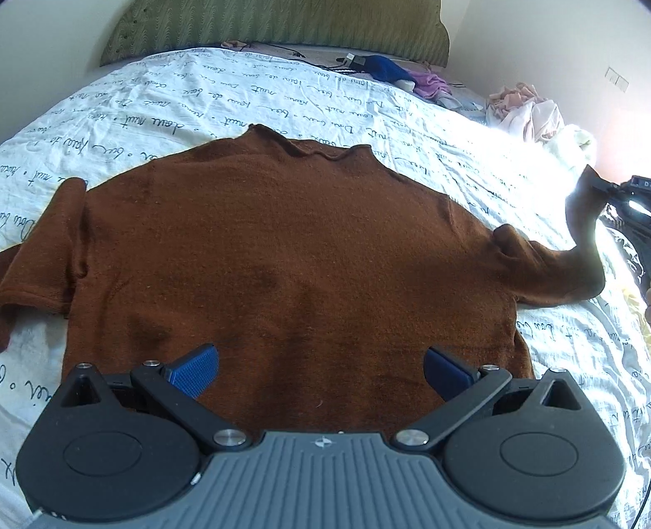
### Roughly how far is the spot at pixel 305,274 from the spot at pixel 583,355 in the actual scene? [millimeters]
350 millimetres or so.

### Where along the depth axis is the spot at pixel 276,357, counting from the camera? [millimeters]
188 millimetres, roughly.

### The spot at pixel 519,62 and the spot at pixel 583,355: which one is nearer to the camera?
The spot at pixel 583,355.

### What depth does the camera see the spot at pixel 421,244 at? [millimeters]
I'd estimate 310 millimetres.

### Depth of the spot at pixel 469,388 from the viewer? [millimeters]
Looks like 79 millimetres.

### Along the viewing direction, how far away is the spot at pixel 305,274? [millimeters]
The depth is 241 millimetres.

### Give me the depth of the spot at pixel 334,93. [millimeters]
Estimated at 532 millimetres.

